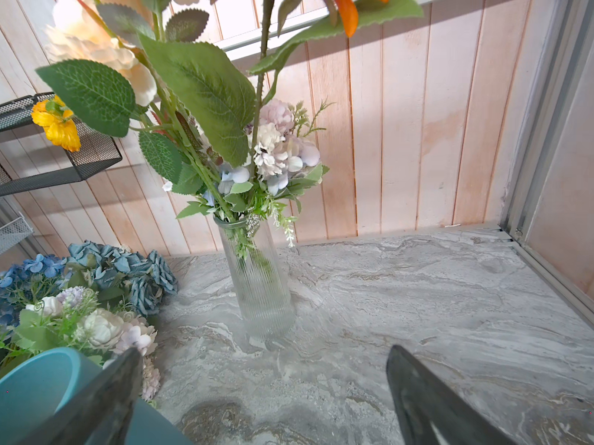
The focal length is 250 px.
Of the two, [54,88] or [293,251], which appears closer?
[54,88]

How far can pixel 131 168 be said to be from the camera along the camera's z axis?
529 millimetres

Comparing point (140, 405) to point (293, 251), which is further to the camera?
point (293, 251)

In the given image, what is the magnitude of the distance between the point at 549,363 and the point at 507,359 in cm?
3.7

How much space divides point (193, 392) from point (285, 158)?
32.4cm

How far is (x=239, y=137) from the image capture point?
0.583ft

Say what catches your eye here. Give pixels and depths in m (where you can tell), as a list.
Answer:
- clear glass vase (260, 284)
- empty blue vase (27, 396): 0.145 m

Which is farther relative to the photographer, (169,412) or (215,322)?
(215,322)

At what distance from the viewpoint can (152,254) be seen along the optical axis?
0.474 metres

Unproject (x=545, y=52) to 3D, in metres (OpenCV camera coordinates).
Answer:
(0.359, -0.234, 0.418)

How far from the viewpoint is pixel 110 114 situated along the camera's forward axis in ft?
0.424

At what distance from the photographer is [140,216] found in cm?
59.0

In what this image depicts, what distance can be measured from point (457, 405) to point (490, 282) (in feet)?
1.414

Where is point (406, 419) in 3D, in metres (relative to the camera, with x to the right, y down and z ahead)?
(0.036, 0.062, 0.090)

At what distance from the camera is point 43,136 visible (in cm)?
49.5

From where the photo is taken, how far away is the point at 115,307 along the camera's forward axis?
0.392 meters

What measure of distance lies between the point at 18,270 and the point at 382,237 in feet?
2.630

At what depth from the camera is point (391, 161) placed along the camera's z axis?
51.0 cm
